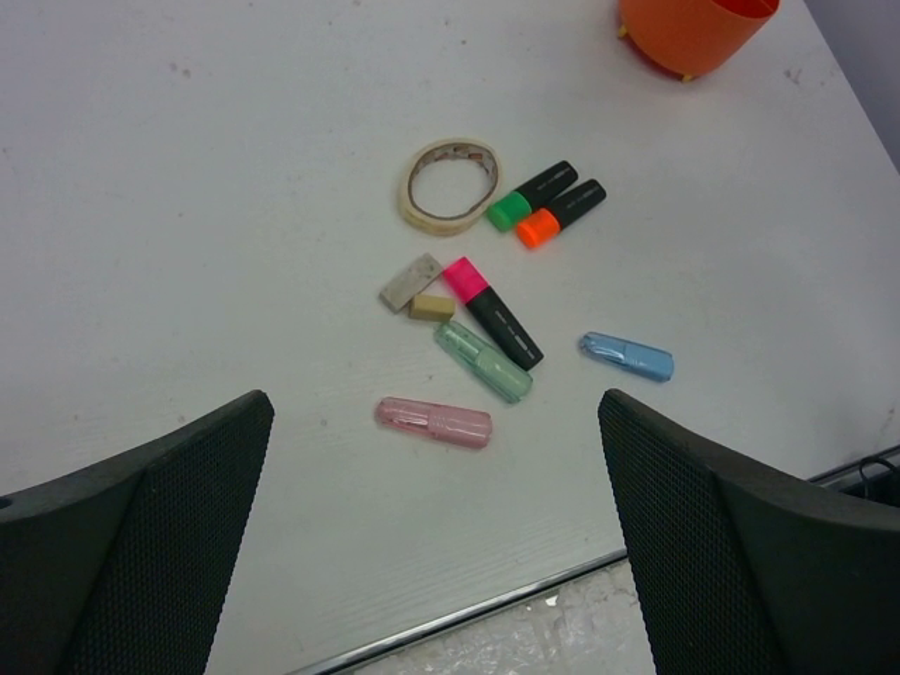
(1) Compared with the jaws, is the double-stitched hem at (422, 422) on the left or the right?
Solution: not in frame
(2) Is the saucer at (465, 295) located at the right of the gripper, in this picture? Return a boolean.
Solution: not in view
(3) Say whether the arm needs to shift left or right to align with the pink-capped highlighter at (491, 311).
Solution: right
